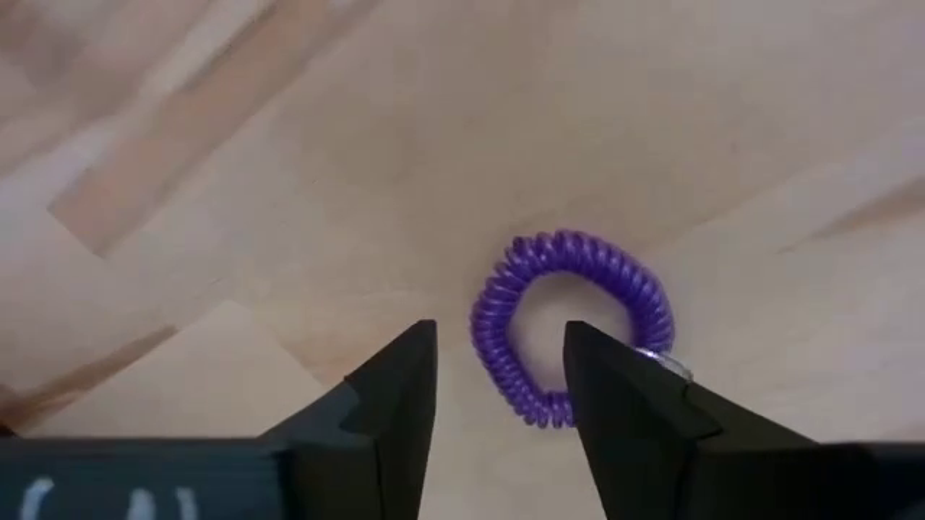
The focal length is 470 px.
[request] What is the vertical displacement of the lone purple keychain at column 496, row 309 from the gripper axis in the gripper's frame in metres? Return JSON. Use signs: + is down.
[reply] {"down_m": -0.003}
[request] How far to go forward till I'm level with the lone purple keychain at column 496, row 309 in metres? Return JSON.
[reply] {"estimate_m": 0.013}
